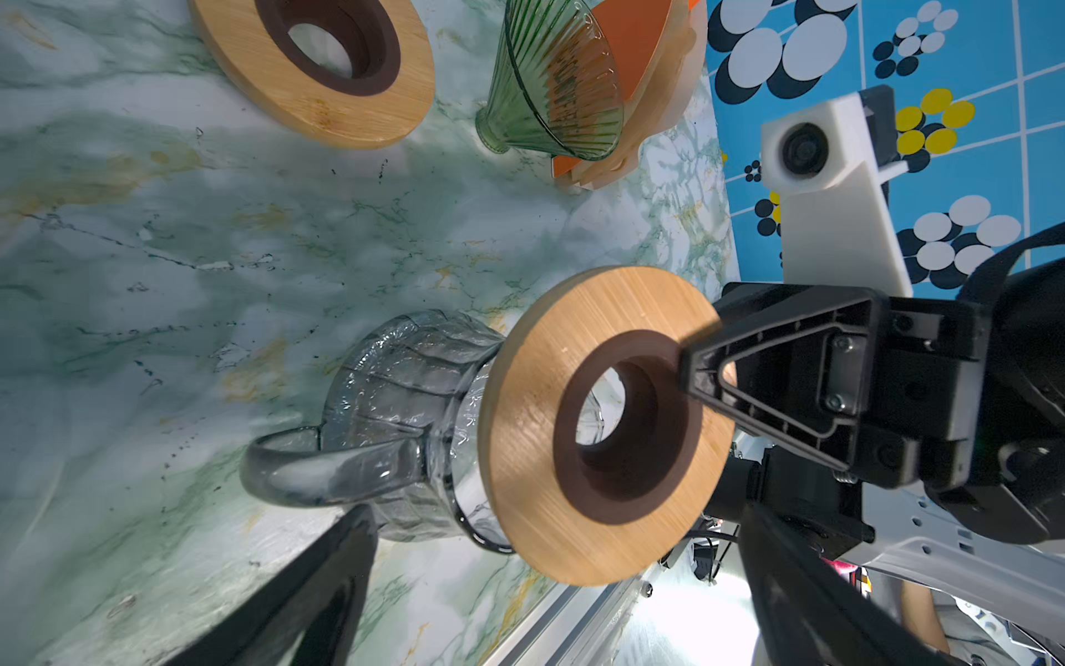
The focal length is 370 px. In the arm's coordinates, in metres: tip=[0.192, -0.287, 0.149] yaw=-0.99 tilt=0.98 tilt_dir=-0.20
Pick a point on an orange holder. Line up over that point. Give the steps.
Orange holder: at (628, 35)
Where the gripper would land: (529, 515)
Offset right in the picture ≈ 0.129 m
Offset up in the picture ≈ 0.254 m
Picture right, in the arm's axes = (cos(yaw), sin(yaw)) = (cos(-0.99), sin(-0.99)) = (0.549, -0.836)
Picture up, in the arm's axes = (-sin(yaw), cos(yaw)) = (0.836, 0.549)
Move = offset right × picture right + offset up × picture up = 0.129 × (0.549, -0.836) + 0.254 × (0.836, 0.549) = (0.283, 0.032) m
Target = tip + move = (0.192, -0.287) + (0.283, 0.032) = (0.475, -0.255) m
Distance to move = √(0.283² + 0.032²) = 0.285 m
Lined up already (within 0.02 m)? 0.285 ≥ 0.02, so no
